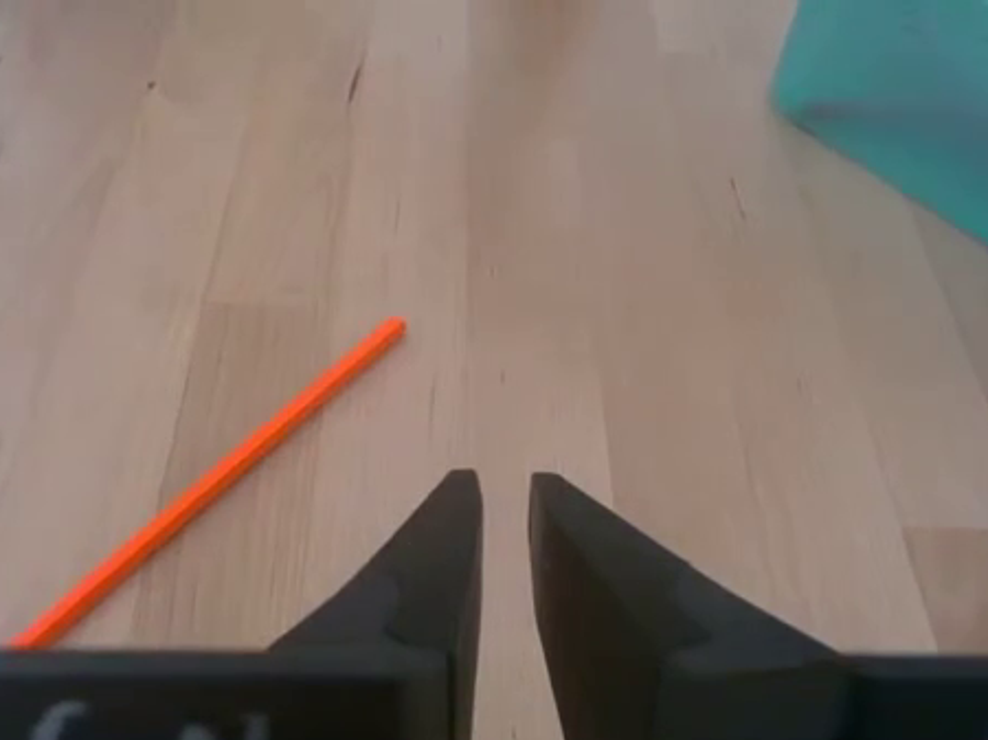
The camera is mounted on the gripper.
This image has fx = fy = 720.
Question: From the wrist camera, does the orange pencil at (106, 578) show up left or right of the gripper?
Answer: Left.

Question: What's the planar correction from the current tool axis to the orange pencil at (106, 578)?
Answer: Left by 10.7 centimetres; down by 6.5 centimetres.

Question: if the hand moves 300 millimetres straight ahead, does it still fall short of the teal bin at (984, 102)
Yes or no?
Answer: No.

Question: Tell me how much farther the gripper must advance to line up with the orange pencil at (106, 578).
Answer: 7.5 centimetres.

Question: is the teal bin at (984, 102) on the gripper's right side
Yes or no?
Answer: Yes.

